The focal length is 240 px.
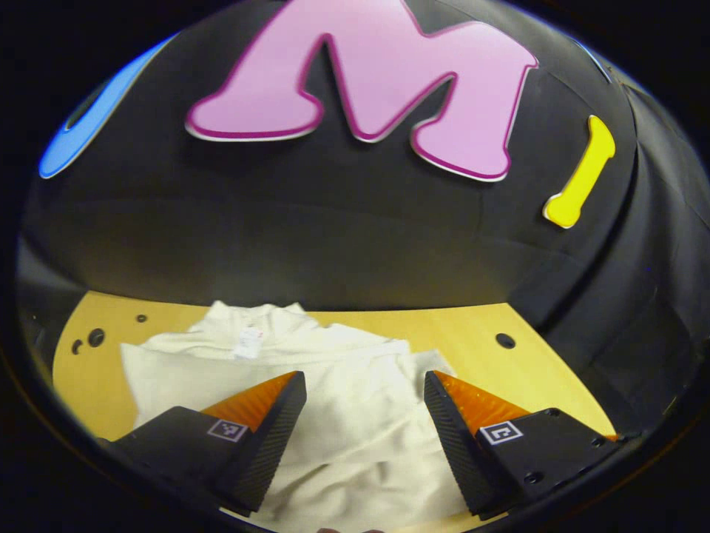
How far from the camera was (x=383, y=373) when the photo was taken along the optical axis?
320 millimetres

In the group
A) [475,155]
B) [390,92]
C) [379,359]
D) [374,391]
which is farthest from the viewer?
[379,359]

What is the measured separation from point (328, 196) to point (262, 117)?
11.7 centimetres

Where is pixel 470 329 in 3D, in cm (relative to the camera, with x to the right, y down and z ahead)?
(24.8, 15.2, 44.9)

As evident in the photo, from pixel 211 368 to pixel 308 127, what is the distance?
14.59 inches

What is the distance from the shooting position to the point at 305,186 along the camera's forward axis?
0.735 ft

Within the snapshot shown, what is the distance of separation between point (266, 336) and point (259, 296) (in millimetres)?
75

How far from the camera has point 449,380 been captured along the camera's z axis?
0.11m

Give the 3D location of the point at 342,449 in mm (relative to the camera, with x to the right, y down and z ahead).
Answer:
(-19, 248, 202)

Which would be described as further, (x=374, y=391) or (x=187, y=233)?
(x=374, y=391)

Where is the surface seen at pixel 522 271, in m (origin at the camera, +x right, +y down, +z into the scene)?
(0.354, 0.009, 0.412)

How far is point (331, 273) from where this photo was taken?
333 mm

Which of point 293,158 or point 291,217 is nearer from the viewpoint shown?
point 293,158

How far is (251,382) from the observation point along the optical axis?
27.6cm

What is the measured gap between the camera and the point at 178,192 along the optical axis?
0.19 meters

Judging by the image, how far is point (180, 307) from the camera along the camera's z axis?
1.178ft

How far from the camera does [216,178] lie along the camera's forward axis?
0.640 feet

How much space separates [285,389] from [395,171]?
0.23m

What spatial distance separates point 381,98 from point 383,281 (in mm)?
288

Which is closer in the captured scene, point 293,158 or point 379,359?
point 293,158

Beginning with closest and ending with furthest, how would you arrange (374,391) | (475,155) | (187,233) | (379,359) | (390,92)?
(390,92)
(475,155)
(187,233)
(374,391)
(379,359)

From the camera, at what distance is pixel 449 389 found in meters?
0.10

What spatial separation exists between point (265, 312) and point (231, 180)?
0.26 metres
